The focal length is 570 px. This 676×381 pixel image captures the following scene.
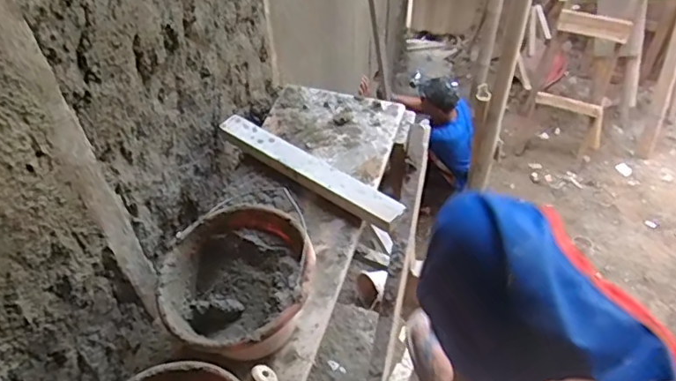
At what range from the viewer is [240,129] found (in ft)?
4.23

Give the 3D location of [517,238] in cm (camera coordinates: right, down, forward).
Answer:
(17.5, 4.7, 57.6)

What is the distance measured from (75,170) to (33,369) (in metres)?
0.33

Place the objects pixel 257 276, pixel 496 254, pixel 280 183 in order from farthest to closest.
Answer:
1. pixel 280 183
2. pixel 257 276
3. pixel 496 254

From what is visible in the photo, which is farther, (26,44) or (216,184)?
(216,184)

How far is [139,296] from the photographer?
1206 mm

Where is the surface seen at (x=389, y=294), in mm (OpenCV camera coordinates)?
(119, 245, 1370)

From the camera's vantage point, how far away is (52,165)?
819 millimetres

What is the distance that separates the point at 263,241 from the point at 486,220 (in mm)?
460

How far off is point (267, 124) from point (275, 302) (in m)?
0.59

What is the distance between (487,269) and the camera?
1.977ft

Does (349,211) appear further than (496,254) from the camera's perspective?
Yes

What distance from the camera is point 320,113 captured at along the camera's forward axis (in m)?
1.37

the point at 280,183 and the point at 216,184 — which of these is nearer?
the point at 280,183

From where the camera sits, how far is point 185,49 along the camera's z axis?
1.22 metres

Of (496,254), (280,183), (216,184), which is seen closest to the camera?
(496,254)

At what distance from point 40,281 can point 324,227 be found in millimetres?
527

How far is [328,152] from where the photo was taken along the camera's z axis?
4.232 ft

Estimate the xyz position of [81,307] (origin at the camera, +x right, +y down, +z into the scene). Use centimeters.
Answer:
(-46.0, 20.9, 100.1)

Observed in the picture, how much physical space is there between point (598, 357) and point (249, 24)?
128.5 cm

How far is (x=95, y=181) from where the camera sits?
3.113 ft

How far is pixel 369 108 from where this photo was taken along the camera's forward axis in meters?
1.38

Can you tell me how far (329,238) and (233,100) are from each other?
1.952 ft
